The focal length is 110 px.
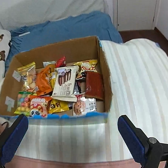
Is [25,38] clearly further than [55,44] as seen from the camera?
Yes

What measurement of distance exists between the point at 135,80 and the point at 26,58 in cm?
45.5

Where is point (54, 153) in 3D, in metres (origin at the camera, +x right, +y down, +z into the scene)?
(-0.093, 0.230, 0.319)

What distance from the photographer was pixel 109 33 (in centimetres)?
85.9

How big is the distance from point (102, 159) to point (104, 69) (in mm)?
276

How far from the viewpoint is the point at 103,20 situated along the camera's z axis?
3.364 feet

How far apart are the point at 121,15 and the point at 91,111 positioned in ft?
5.33

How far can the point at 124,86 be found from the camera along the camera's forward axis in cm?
39.0

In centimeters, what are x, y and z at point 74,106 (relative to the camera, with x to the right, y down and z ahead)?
(-2.9, 7.2, 35.9)

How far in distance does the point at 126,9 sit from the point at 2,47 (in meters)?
1.72

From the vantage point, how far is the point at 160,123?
29.9 centimetres

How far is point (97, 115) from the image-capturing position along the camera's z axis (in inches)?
10.36

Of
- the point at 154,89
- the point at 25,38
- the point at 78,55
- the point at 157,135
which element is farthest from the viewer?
the point at 25,38

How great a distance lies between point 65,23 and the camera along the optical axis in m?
1.19

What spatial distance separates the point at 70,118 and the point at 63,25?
1185 mm

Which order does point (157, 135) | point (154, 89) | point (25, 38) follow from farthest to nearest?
1. point (25, 38)
2. point (154, 89)
3. point (157, 135)

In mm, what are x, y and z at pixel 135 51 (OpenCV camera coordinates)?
(228, -139, 453)

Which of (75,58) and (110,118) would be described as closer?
(110,118)

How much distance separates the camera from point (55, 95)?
1.163ft

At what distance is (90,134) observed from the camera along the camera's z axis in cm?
33.5

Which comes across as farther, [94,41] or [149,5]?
[149,5]

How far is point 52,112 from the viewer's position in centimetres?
39.0

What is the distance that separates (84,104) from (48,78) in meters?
0.18
